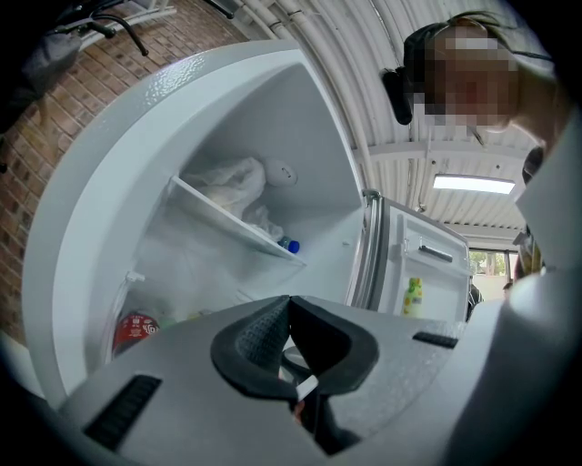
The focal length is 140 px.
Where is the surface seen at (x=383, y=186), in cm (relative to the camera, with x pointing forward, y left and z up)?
(197.8, -155.3, 76.5)

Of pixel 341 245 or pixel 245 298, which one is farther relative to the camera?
pixel 245 298

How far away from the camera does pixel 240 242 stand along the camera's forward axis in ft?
1.827

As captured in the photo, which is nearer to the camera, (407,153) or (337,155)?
(337,155)

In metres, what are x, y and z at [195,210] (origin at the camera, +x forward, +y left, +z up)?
(0.337, 0.262, 0.059)

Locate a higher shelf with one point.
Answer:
(233, 224)

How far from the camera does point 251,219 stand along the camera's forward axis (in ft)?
1.268

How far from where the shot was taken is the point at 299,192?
1.531ft

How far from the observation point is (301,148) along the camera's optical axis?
0.998 ft

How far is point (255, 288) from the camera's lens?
1.703 feet

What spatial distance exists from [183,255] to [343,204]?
1.873 ft

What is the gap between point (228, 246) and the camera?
0.523 m

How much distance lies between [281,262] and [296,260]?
6.3 centimetres

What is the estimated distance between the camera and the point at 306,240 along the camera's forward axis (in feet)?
1.600

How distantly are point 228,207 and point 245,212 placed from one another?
2.55 inches

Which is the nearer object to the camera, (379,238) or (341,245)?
(379,238)

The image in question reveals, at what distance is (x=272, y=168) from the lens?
1.248ft

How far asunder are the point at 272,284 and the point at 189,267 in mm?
302
